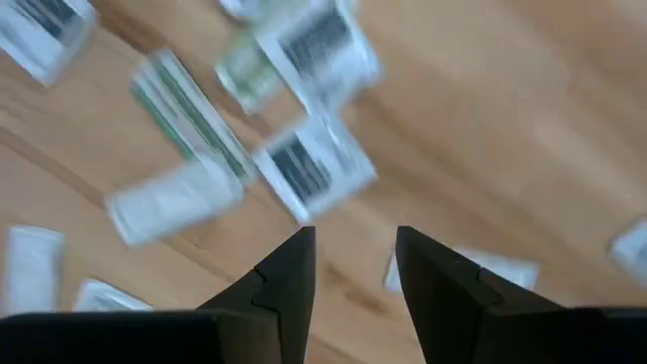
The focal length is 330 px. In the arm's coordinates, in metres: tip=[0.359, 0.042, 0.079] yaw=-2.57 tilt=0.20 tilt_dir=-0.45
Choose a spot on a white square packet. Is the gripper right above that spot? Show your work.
White square packet: at (313, 166)
Going straight down, the gripper lands at: (363, 187)
Error right in the image ≈ -0.028 m
Error up in the image ≈ 0.011 m
Image right, in the arm's axes = (cos(yaw), sin(yaw)) = (cos(-2.57), sin(-2.57)) = (-0.841, -0.541)
Image up, in the arm's axes = (-sin(yaw), cos(yaw)) = (0.541, -0.841)
Move = error right × image right + error up × image up = -0.028 × (-0.841, -0.541) + 0.011 × (0.541, -0.841) = (0.029, 0.006) m
Target = tip + move = (0.359, 0.042) + (0.029, 0.006) = (0.388, 0.048) m
Distance to move = √(0.029² + 0.006²) = 0.030 m
Lined up (within 0.02 m)? 0.030 ≥ 0.02, so no
